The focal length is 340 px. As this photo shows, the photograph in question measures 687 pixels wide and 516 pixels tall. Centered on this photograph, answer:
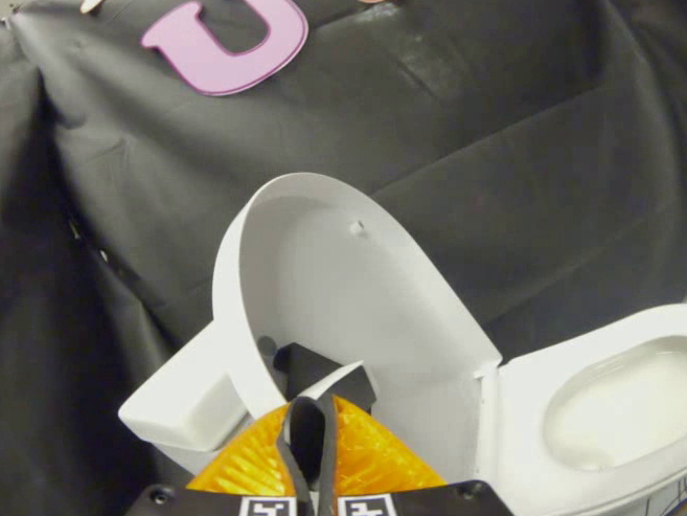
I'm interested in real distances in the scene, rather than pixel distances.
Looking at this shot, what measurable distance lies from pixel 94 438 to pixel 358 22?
92.0cm

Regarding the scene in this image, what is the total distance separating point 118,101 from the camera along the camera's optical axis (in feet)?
1.795

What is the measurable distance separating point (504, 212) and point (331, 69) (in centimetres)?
44.3

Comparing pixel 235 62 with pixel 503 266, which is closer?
pixel 235 62

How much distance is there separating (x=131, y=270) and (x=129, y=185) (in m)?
0.215

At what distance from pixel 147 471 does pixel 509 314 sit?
776 millimetres

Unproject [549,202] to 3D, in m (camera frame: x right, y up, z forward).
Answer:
(0.419, 0.131, 0.599)

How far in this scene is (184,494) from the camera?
0.061 metres

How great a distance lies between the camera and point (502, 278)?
25.57 inches

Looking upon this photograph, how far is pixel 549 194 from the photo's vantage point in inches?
23.36

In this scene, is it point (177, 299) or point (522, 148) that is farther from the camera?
point (177, 299)

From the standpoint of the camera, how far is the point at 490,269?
2.112 feet

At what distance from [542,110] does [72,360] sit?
3.281 feet

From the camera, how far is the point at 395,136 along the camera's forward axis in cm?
57.3

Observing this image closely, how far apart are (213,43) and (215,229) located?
17.27 inches

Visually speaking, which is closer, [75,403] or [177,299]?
[75,403]

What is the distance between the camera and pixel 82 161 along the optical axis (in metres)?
0.583

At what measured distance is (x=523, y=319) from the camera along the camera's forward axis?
0.675 metres

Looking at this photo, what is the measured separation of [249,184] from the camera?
0.609 metres

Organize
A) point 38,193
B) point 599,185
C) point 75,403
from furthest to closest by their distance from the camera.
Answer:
point 599,185, point 38,193, point 75,403

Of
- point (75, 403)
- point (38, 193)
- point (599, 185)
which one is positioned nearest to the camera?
point (75, 403)

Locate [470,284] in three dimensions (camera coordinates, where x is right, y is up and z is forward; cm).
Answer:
(25.4, -5.8, 65.3)

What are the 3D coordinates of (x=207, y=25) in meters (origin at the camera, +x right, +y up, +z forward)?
(-0.257, 0.535, 0.487)
